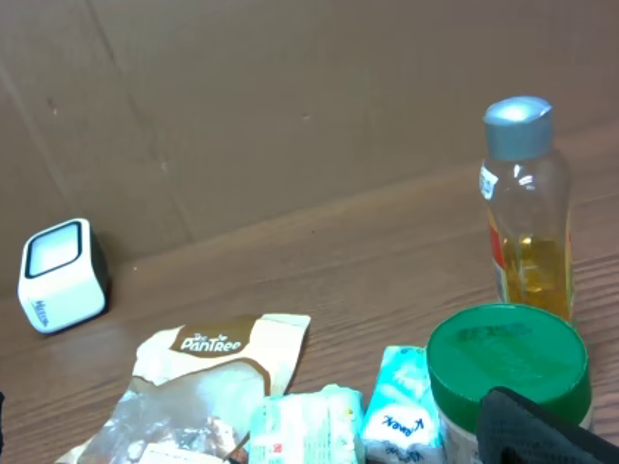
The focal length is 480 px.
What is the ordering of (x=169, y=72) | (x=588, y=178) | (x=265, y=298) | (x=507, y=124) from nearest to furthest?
(x=507, y=124)
(x=265, y=298)
(x=588, y=178)
(x=169, y=72)

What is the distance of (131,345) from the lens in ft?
1.503

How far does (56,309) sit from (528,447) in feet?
1.754

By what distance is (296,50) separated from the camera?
21.65 inches

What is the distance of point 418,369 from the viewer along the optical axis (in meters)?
0.299

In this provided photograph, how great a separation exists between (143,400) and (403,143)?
430 mm

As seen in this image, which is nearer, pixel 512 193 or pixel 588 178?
pixel 512 193

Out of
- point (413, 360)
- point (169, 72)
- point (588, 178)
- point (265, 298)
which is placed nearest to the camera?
point (413, 360)

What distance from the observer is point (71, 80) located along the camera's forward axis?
1.794ft

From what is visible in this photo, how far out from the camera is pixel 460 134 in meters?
0.605

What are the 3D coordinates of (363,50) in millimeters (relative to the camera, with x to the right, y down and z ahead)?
(60, -207, 555)

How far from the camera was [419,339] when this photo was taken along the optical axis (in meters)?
0.364

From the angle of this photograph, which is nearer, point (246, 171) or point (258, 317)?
point (258, 317)

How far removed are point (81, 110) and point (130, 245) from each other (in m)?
0.193

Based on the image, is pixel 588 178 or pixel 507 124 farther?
pixel 588 178

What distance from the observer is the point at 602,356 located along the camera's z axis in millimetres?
312

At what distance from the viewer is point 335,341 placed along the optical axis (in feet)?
1.271

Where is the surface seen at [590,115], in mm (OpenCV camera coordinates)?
(327, -137, 603)

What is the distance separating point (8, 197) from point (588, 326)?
66.4cm

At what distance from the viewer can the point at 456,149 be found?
612 mm

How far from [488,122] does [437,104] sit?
34.0 centimetres

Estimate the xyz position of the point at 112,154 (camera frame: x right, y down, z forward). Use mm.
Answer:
(-255, -100, 590)

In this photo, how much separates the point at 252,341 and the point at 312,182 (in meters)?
0.284
